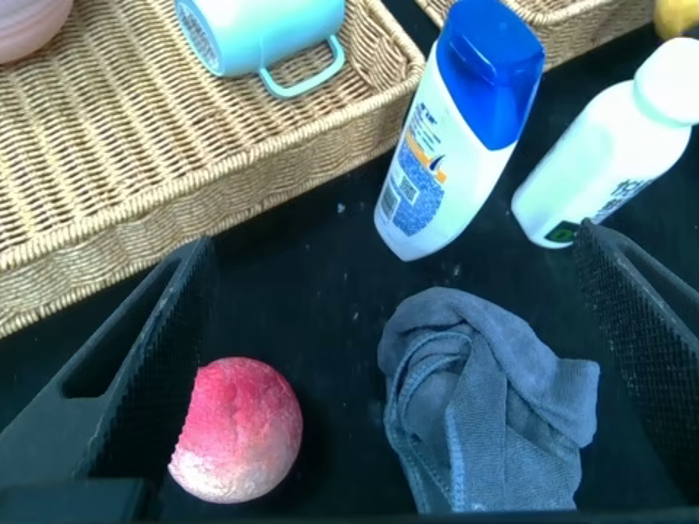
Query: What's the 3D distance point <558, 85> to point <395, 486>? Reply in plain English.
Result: Close to 35.8 centimeters.
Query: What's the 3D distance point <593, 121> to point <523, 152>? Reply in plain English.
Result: Close to 12.2 centimeters.
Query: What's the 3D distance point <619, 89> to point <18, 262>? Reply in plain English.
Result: Close to 31.1 centimeters.
